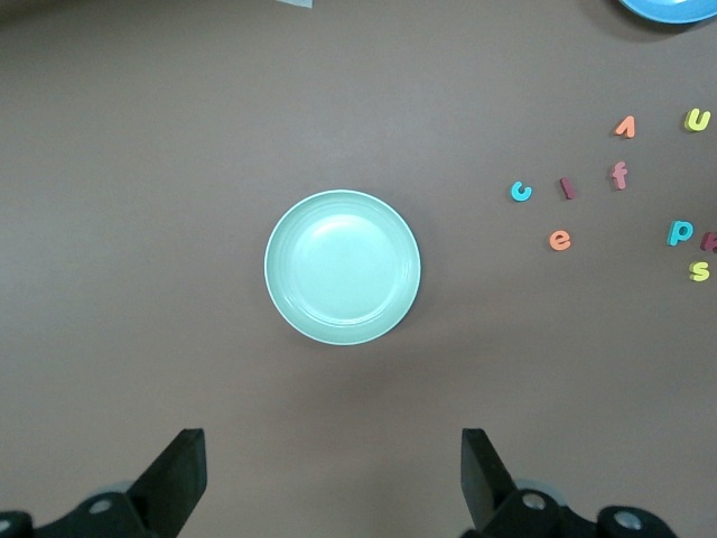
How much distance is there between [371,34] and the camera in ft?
1.747

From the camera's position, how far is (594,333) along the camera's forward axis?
56.9cm

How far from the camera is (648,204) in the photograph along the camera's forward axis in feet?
1.787

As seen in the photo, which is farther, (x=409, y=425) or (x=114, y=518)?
(x=409, y=425)

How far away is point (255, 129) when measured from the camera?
55.4cm

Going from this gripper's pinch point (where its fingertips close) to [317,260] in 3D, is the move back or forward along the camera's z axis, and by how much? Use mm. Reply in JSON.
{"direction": "forward", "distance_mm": 402}

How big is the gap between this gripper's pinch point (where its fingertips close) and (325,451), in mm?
483

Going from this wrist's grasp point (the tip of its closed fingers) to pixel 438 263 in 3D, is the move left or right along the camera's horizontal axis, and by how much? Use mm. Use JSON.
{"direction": "right", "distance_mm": 110}

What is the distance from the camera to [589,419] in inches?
23.03

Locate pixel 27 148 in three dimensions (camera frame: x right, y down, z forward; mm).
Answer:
(-443, -166, 569)

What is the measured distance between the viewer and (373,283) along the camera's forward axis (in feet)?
1.859

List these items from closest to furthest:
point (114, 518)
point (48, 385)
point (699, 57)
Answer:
1. point (114, 518)
2. point (699, 57)
3. point (48, 385)

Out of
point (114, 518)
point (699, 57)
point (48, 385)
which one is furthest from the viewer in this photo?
point (48, 385)

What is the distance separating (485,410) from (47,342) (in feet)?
2.024

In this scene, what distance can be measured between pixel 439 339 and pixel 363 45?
38.6 cm

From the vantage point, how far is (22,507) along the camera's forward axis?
2.099 feet

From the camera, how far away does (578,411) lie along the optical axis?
58.4 cm

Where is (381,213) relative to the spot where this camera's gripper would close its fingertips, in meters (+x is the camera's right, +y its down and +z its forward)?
(0.035, -0.138, 0.381)

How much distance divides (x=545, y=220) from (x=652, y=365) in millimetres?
245

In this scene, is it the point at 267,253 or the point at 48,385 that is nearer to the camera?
the point at 267,253

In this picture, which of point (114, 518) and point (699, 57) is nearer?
point (114, 518)

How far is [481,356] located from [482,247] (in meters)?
0.147

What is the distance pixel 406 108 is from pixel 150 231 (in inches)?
14.62

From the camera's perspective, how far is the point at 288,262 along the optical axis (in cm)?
56.5

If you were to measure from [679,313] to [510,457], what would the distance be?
294mm

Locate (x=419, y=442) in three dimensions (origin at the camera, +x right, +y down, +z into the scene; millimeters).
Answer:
(80, 233, 600)

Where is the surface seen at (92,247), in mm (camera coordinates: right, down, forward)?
(-365, -36, 583)
